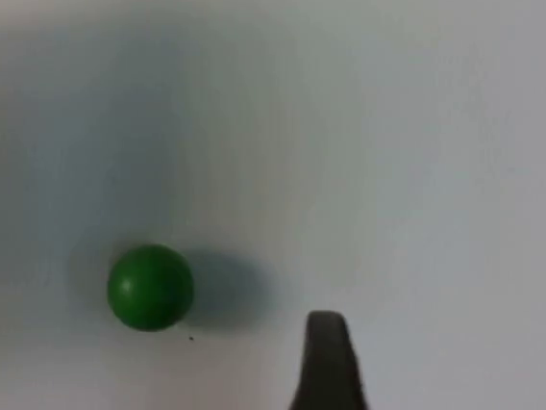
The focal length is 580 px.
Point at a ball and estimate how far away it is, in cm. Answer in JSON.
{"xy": [150, 287], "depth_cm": 28.5}
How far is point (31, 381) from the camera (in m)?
0.322
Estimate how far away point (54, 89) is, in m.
0.337
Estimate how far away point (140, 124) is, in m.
0.333
